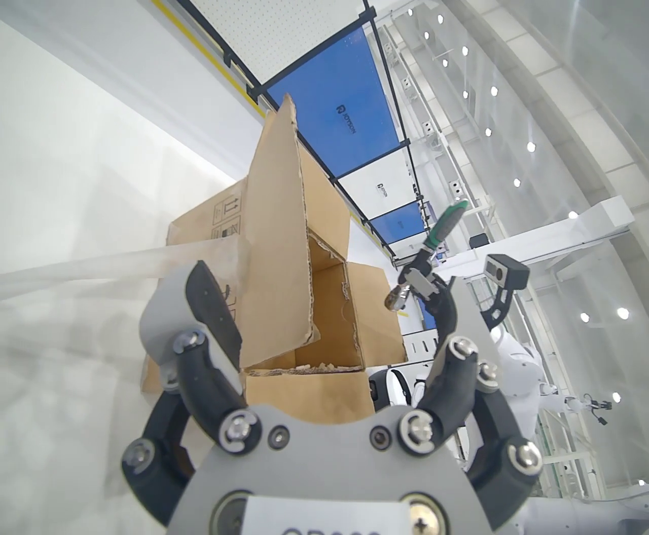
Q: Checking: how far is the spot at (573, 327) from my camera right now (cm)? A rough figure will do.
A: Looks like 549cm.
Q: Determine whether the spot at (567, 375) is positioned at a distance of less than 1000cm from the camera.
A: Yes.
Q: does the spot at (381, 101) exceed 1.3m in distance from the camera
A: Yes.
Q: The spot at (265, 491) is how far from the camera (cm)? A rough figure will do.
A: Its depth is about 5cm.
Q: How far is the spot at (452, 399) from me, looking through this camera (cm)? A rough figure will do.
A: Maybe 7cm.
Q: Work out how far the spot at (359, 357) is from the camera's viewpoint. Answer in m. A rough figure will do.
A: It's about 0.42m away.
